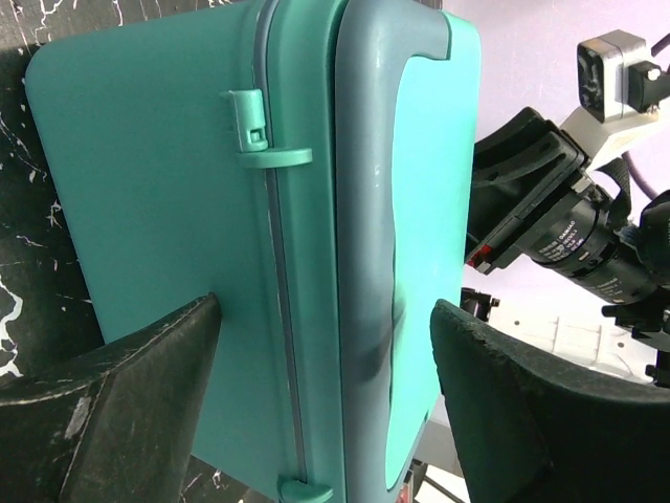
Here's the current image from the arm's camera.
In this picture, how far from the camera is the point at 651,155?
Around 63.5 cm.

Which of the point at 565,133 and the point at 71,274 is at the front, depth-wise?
The point at 71,274.

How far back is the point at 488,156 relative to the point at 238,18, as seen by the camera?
Around 16.7 cm.

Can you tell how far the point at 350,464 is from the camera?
Around 14.1 cm.

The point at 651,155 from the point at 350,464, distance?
Around 74.0 cm.

